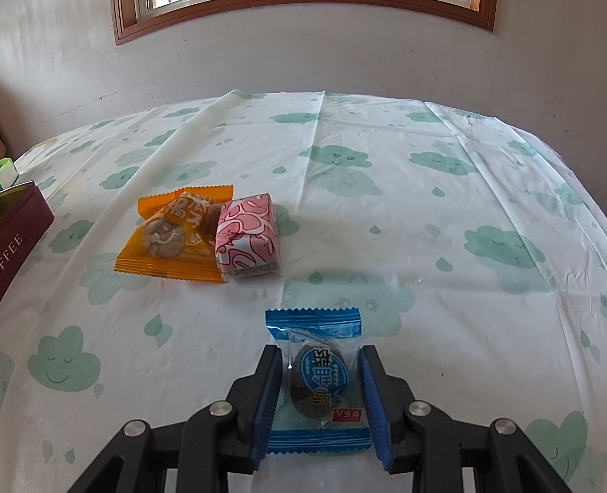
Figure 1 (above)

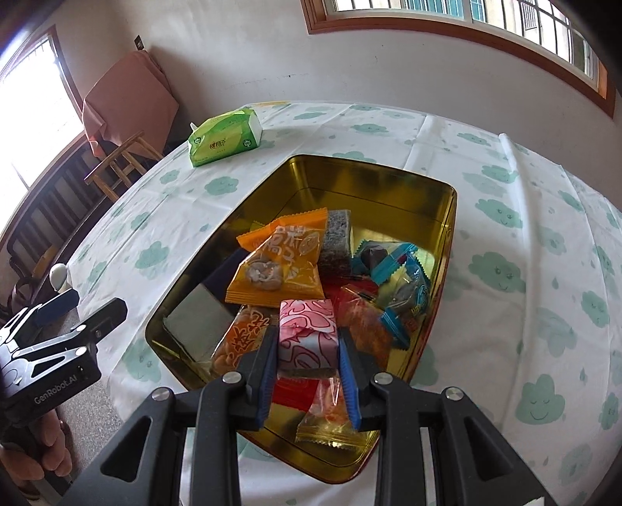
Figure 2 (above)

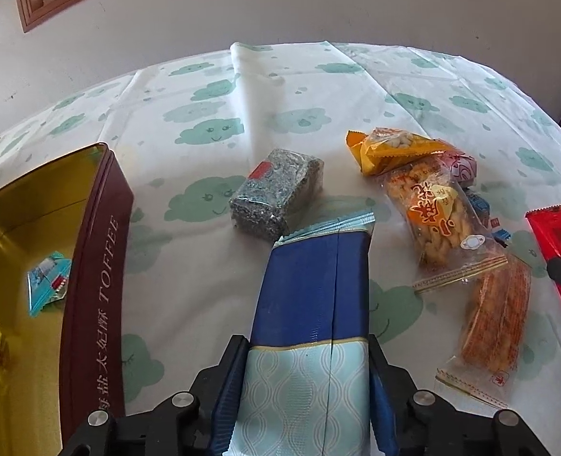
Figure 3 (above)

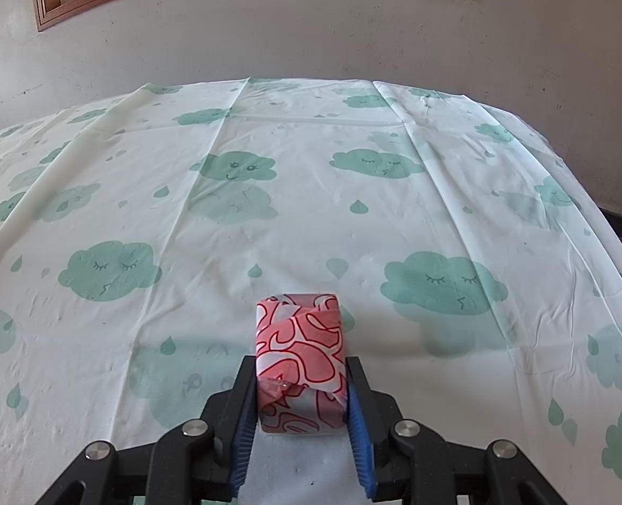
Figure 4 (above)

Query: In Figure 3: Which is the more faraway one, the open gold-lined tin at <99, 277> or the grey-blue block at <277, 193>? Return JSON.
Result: {"value": "grey-blue block"}
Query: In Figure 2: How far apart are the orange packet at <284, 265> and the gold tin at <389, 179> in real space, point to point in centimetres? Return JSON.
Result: {"value_cm": 13.7}
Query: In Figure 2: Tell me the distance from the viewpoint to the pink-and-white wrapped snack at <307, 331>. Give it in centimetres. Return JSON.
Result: {"value_cm": 10.6}
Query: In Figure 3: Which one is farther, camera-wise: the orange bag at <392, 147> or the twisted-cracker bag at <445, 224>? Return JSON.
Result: {"value": "orange bag"}
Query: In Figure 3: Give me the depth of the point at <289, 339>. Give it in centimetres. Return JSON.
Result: {"value_cm": 10.2}
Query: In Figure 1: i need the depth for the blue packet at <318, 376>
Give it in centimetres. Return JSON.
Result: {"value_cm": 9.9}
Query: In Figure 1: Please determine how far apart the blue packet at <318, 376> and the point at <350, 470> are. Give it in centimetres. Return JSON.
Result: {"value_cm": 4.3}
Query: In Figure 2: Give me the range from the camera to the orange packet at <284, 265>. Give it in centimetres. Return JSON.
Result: {"value_cm": 15.6}
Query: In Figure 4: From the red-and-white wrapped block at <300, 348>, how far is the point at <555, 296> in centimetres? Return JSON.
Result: {"value_cm": 16.3}
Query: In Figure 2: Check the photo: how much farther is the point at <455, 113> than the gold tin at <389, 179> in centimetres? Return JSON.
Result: {"value_cm": 53.7}
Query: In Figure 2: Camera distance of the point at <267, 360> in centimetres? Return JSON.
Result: {"value_cm": 8.8}
